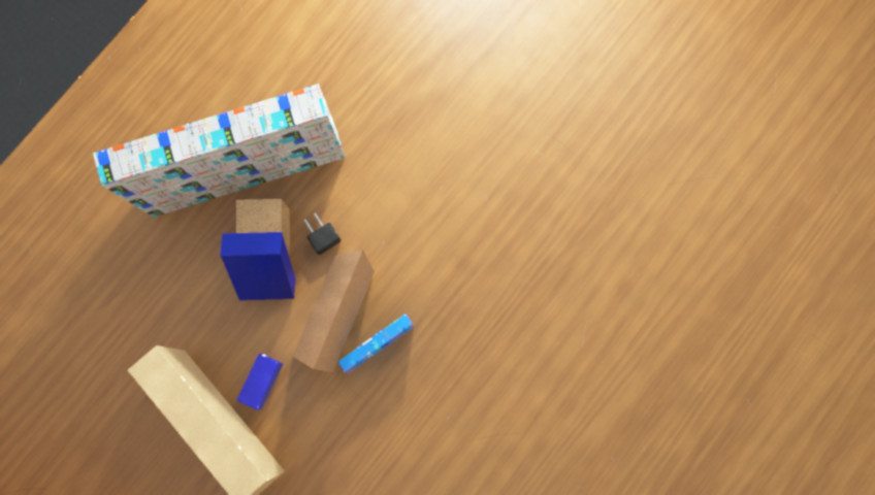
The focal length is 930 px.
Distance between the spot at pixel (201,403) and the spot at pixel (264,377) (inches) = 3.6
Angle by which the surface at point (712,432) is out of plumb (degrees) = 90
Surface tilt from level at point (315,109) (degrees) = 0
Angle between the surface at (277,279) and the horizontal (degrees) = 68
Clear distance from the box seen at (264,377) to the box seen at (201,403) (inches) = 0.5
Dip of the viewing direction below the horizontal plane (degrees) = 81
